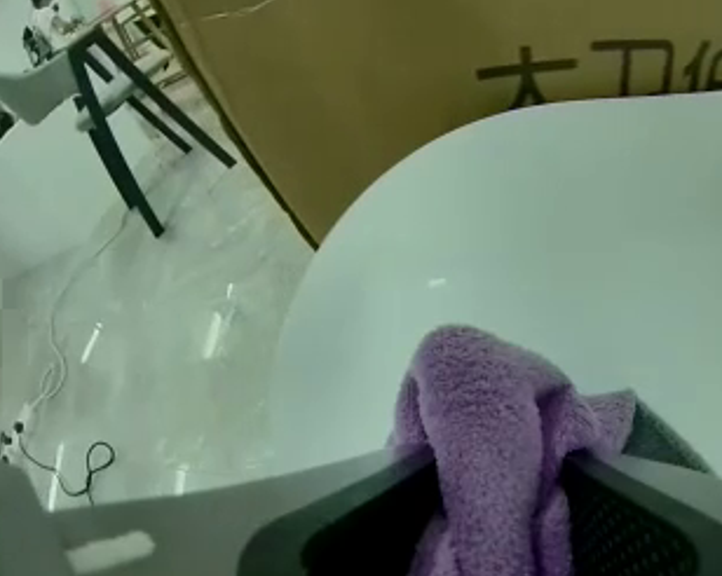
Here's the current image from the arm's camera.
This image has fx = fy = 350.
### From the camera's point of view, which is nearer: the point at (212, 218) or the point at (364, 200)?
The point at (364, 200)

### What is the Euclidean distance between the point at (460, 59) and the point at (345, 446)?
10.7 in

### Tell me the distance between the point at (200, 350) and the point at (364, 200).
32.6 in

